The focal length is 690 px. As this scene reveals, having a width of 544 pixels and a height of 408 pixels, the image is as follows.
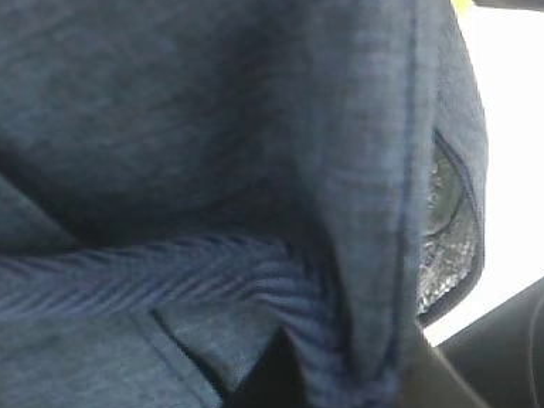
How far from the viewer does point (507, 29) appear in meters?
0.32

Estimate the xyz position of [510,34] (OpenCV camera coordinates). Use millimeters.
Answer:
(112, -80, 317)

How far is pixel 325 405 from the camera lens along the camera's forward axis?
0.09m

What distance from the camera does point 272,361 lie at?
0.09m

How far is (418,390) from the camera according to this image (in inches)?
3.38

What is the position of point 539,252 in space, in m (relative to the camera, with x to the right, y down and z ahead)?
(0.137, 0.025, 0.351)

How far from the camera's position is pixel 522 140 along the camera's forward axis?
13.06 inches

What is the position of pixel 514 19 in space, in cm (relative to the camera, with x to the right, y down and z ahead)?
(11.4, -8.7, 31.6)

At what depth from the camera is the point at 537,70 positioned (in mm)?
324

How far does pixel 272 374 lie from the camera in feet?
0.30

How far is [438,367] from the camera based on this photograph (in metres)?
0.09

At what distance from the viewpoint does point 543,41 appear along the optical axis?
12.64 inches
